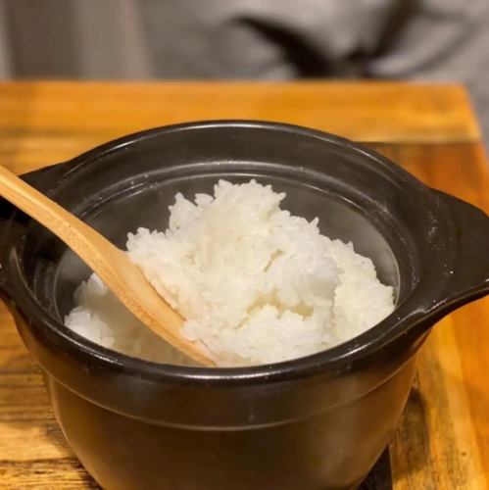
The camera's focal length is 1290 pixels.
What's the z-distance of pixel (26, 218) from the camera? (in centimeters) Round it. It's 55 cm away.
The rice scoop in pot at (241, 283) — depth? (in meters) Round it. 0.55 m or so.
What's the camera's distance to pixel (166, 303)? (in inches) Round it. 22 in from the camera.
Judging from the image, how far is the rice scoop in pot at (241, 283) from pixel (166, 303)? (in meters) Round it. Approximately 0.03 m.
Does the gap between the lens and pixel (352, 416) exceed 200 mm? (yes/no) yes
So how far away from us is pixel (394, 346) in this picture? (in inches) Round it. That's 19 in.
